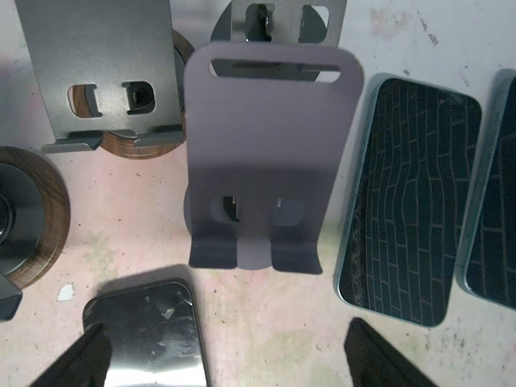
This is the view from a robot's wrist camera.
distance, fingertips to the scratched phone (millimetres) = 93
